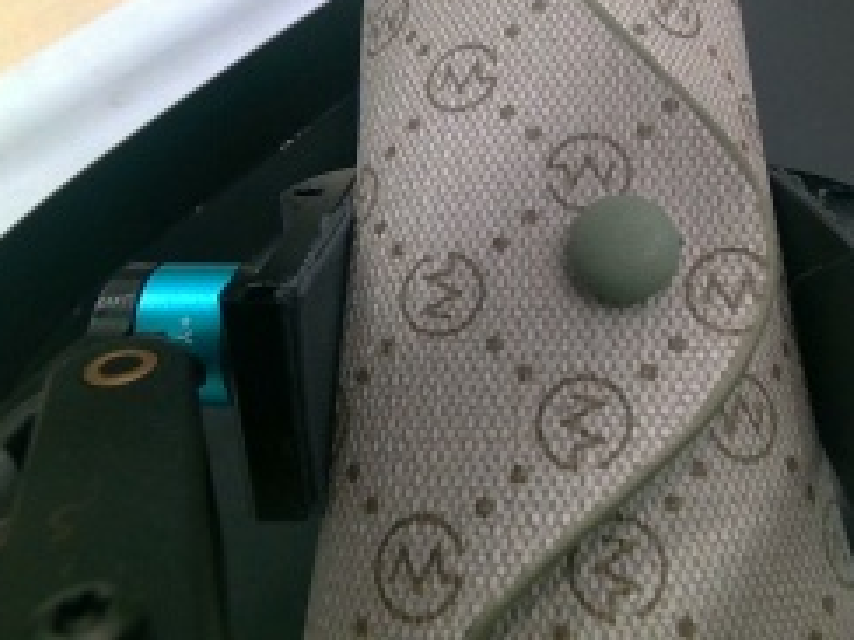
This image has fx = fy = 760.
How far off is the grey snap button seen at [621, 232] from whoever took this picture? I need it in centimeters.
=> 8.5
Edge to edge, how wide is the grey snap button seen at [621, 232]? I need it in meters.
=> 0.013
